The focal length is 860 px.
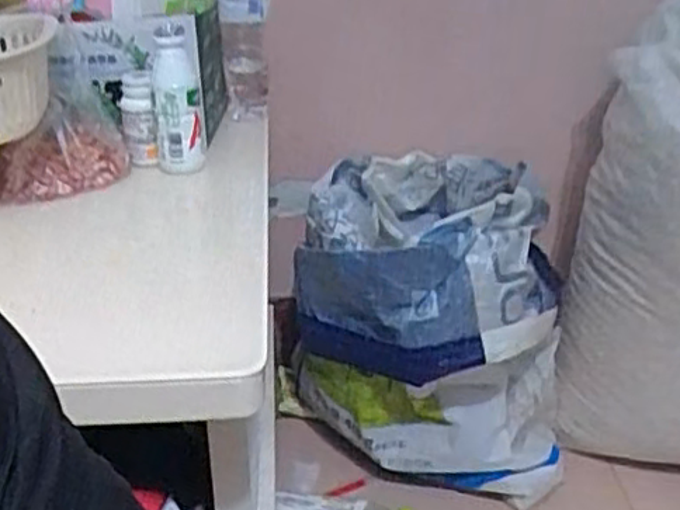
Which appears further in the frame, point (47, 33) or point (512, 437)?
point (512, 437)

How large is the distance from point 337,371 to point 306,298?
102 millimetres

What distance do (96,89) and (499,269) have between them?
0.487m

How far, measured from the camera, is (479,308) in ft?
3.077

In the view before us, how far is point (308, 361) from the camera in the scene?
1121 millimetres

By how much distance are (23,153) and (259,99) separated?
33.0cm

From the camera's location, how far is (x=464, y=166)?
110.8cm

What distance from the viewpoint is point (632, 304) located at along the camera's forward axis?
1041mm

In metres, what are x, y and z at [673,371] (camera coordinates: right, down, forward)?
(0.377, 0.135, 1.009)

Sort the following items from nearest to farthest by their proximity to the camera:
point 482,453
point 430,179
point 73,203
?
point 73,203, point 482,453, point 430,179

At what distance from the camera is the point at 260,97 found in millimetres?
1113

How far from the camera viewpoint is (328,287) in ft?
3.366

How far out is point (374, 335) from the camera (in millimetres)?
985

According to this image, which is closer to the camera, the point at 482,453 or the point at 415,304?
the point at 415,304

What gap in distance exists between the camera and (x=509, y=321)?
0.940 metres

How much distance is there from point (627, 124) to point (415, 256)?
0.271 m

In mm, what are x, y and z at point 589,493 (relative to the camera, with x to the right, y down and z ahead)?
(321, 310, 1122)

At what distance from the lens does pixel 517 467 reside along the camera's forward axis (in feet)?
3.488

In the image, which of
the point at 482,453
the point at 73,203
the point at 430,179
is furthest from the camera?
the point at 430,179

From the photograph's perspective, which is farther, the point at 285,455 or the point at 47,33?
the point at 285,455

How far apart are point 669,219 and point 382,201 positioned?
0.367 m

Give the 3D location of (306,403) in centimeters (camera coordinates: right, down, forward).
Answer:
(-4.7, 21.3, 121.0)

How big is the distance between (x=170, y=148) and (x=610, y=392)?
1.956 feet
